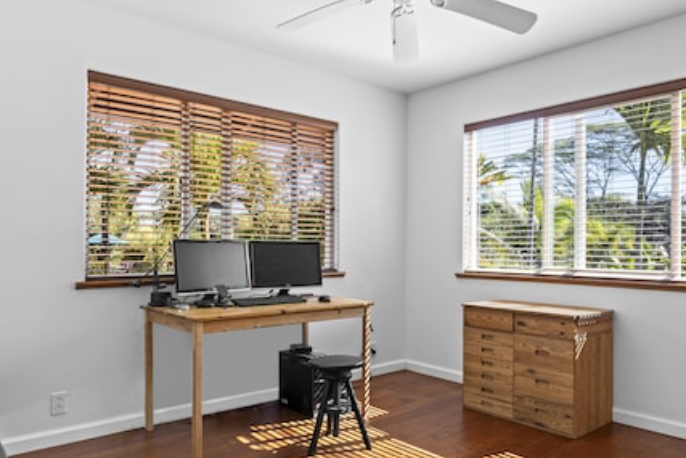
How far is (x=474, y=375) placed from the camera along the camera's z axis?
13.2 ft

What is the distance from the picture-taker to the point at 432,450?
3229mm

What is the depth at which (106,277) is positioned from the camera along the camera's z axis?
3636 millimetres

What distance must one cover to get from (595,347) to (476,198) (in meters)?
1.74

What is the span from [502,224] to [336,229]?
1388 mm

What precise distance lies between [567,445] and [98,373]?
2861mm

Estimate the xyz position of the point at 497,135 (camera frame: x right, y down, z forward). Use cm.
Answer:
(129, -78, 469)

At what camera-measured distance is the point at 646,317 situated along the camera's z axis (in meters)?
3.56

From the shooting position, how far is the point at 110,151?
368 centimetres

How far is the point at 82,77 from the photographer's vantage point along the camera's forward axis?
3.53m

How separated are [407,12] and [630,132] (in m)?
1.87

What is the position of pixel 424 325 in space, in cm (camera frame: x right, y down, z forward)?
(76, 89, 514)

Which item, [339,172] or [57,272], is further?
[339,172]

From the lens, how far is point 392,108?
5.31m

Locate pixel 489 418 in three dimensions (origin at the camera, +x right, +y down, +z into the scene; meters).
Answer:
(1.01, 1.31, 3.81)

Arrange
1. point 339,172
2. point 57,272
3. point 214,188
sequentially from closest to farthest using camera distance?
point 57,272, point 214,188, point 339,172

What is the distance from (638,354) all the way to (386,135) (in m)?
2.81

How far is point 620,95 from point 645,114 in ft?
0.69

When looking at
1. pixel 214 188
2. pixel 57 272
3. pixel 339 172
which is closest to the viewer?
pixel 57 272

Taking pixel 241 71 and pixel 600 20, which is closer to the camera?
pixel 600 20

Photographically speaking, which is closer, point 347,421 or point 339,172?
point 347,421

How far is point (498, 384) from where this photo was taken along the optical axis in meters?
3.85

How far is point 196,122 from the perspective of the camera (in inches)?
159
